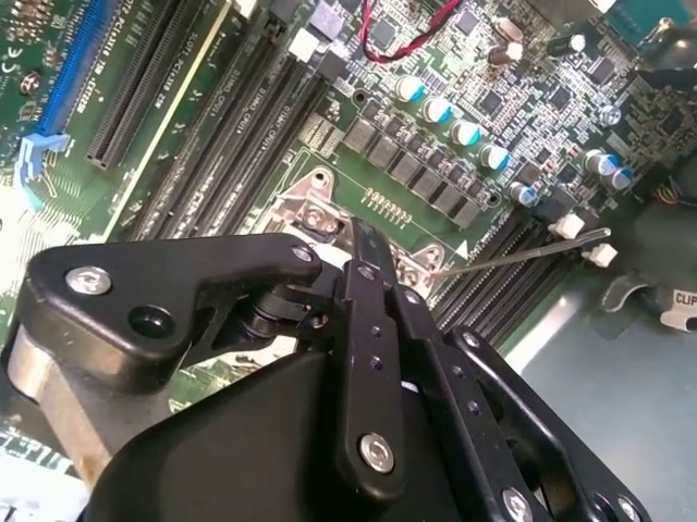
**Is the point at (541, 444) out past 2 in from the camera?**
yes

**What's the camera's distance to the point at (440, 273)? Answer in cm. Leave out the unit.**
18.2

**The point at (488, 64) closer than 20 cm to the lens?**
yes

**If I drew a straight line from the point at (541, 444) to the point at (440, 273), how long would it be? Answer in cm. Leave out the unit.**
9.5

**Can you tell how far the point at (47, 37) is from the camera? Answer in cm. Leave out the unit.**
11.6

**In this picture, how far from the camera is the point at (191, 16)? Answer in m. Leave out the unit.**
0.137

